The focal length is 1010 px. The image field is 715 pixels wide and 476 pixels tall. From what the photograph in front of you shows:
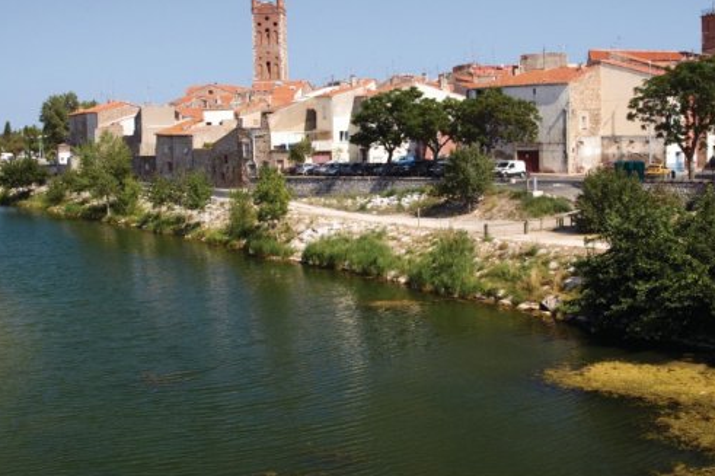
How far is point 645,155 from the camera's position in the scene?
2292 inches

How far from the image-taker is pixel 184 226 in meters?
55.7

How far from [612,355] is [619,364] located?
0.95 metres

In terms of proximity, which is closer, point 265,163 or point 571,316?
point 571,316

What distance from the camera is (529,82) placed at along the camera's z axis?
60523 mm

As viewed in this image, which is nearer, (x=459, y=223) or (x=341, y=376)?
(x=341, y=376)

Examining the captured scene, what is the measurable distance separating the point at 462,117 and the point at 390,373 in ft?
109

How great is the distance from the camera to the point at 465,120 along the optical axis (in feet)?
184

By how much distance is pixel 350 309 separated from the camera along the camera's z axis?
1294 inches

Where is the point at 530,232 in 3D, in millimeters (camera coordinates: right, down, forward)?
(6703, -222, 39844)

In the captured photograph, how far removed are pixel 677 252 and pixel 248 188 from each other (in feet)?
123

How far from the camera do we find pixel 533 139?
57406 mm

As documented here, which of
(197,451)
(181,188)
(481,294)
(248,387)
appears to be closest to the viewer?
(197,451)

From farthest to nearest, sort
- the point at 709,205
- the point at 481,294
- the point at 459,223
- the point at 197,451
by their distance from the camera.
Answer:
the point at 459,223, the point at 481,294, the point at 709,205, the point at 197,451

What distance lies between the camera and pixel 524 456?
18.8 meters

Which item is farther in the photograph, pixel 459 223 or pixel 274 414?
pixel 459 223

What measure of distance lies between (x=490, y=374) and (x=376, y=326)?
624cm

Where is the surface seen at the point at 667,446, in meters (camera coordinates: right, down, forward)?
(5.73, 3.86, 19.09)

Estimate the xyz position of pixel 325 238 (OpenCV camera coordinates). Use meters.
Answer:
(-1.41, 0.00, 44.24)

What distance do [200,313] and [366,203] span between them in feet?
68.2

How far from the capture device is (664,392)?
2239 centimetres

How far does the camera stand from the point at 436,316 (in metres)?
31.4

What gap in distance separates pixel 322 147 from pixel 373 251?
33431 millimetres
